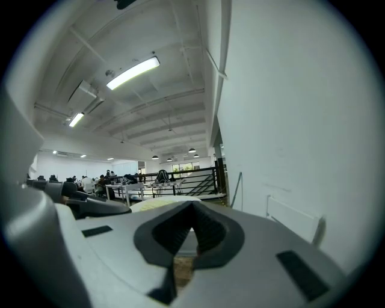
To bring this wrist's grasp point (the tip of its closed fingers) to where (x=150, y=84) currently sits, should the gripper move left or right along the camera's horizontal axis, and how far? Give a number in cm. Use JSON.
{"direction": "left", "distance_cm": 123.7}

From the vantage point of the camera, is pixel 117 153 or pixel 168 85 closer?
pixel 168 85

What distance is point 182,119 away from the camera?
431.8 cm

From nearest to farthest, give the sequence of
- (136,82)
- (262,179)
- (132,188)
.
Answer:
(262,179) → (136,82) → (132,188)

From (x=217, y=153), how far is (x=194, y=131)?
5.838 feet

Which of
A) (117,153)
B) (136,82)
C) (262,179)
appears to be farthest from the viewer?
(117,153)

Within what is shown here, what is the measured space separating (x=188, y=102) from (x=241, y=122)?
318.7cm

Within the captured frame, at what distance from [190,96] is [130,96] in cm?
208.5

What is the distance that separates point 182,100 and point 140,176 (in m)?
3.39

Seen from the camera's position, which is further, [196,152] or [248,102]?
[196,152]

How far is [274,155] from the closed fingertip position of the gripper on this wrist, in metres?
0.54

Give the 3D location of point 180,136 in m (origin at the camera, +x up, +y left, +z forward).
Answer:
(1.060, 0.742, 5.057)

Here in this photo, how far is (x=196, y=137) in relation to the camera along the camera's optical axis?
17.189ft

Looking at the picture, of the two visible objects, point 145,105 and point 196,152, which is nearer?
point 145,105

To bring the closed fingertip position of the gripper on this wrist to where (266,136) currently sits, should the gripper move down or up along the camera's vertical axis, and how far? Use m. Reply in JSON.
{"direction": "up", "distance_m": 0.164}

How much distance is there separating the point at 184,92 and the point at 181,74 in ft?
2.12

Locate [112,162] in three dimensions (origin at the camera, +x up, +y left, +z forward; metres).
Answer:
(-0.465, 5.234, 4.714)

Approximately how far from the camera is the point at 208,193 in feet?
10.32

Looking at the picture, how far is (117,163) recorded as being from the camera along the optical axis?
476.7cm

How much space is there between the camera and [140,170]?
490.1cm

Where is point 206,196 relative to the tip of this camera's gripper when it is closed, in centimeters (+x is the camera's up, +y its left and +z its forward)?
(-130.9, -44.0, 266.0)

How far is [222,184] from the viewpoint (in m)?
2.74

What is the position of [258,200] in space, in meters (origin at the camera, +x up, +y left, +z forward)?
(-0.356, -0.507, 0.575)

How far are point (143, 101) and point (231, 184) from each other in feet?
11.66

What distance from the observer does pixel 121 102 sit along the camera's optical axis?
245.8 cm

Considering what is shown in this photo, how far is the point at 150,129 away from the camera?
4.64m

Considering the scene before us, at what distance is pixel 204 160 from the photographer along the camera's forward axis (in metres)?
5.21
